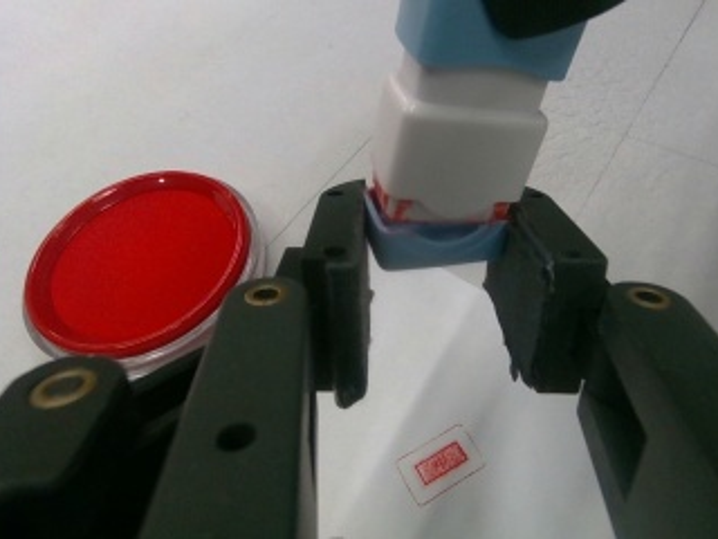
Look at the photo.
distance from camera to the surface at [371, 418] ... 0.142 m
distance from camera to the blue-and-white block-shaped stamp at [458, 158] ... 0.083 m
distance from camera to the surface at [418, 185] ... 0.086 m
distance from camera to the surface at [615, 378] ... 0.072 m
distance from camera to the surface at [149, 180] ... 0.188 m
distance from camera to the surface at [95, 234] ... 0.180 m
